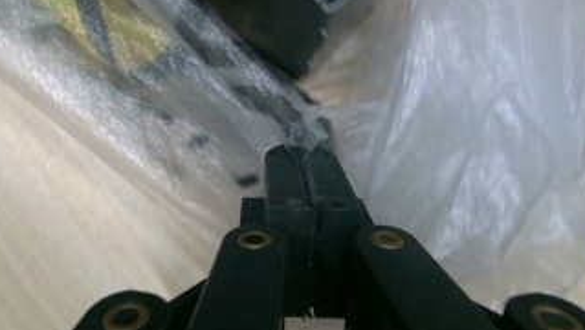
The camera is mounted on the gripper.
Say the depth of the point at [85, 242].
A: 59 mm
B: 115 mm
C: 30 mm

B

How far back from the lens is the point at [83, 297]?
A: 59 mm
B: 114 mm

B

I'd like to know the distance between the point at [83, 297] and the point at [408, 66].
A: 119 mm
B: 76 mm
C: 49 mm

A

